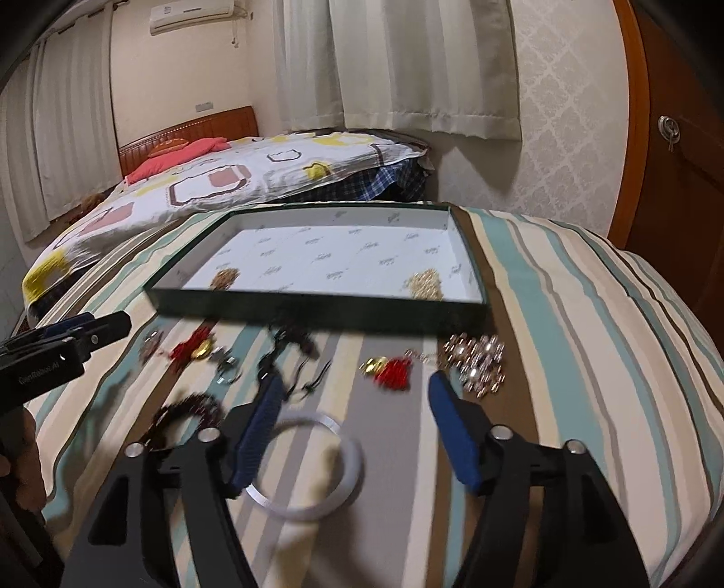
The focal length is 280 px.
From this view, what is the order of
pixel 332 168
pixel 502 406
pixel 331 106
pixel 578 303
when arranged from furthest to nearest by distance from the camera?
1. pixel 331 106
2. pixel 332 168
3. pixel 578 303
4. pixel 502 406

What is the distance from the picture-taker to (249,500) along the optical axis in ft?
0.39

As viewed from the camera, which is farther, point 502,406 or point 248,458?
point 502,406

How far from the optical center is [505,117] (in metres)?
0.57

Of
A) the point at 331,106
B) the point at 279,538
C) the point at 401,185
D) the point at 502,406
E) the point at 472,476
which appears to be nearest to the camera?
the point at 472,476

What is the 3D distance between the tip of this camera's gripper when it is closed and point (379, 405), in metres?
0.05

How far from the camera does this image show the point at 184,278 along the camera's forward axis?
11.86 inches

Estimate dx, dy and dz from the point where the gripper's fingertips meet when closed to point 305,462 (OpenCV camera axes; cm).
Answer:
(-2.8, 5.0, 1.0)

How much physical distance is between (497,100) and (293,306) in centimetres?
82.6

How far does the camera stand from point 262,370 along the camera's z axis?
177 millimetres

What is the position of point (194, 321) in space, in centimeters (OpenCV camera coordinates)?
(-15.7, 1.1, 24.2)

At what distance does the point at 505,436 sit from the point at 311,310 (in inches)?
6.60

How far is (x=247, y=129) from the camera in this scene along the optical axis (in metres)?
2.18

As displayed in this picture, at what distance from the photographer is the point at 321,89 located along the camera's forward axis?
1.06m

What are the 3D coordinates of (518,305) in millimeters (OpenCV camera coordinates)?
(155, -5, 228)

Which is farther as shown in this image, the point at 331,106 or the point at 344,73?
the point at 331,106

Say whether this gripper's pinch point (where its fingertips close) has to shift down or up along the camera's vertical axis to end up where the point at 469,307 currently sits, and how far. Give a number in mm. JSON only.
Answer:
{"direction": "up", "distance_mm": 39}

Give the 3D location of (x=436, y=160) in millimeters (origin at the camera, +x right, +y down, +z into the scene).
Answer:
(322, -579, 925)

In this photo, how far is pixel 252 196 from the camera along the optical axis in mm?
696

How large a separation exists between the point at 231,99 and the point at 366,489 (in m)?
3.10

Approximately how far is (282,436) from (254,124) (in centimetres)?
296.4

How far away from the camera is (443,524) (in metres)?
0.10

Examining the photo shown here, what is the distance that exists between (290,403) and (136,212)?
0.77 m

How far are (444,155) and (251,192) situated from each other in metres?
0.70

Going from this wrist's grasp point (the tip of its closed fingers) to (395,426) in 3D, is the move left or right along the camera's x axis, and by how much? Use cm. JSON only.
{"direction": "right", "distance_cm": 2.4}

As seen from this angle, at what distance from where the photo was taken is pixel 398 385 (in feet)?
0.57
